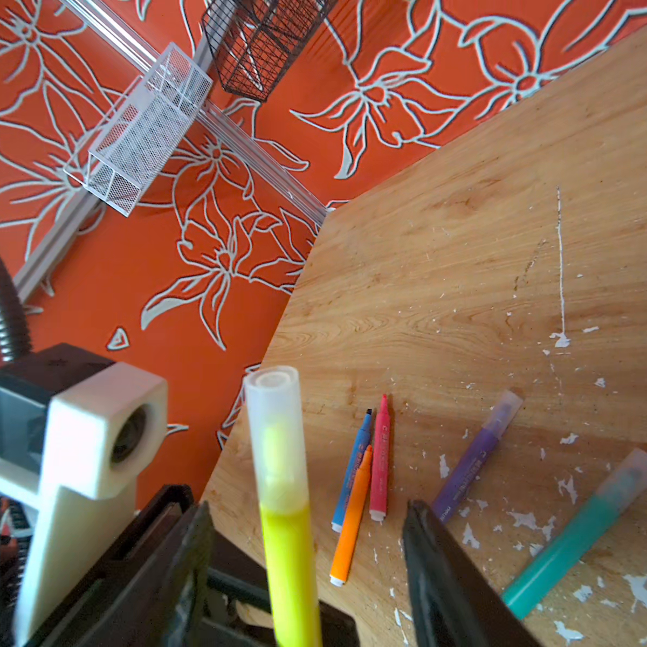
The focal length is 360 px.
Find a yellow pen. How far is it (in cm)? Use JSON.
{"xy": [272, 385], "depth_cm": 10.0}
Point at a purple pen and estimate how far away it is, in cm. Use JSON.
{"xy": [487, 436], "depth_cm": 29.4}
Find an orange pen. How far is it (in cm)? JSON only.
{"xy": [358, 497], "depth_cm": 36.7}
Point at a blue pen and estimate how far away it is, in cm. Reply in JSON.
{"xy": [361, 443], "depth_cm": 40.1}
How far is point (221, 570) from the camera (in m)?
0.14
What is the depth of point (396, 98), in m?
0.61
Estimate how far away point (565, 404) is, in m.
0.27
